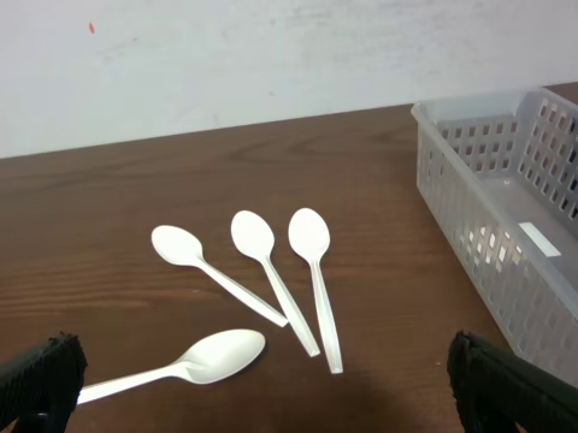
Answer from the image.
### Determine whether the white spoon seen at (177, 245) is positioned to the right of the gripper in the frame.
no

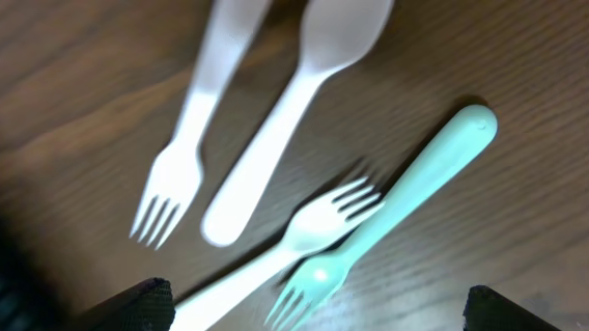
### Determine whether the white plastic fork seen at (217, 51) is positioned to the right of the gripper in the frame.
no

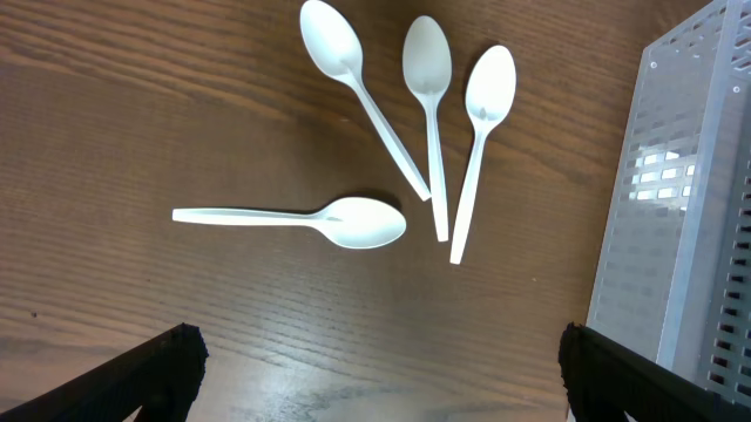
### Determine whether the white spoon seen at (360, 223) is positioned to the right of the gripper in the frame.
no

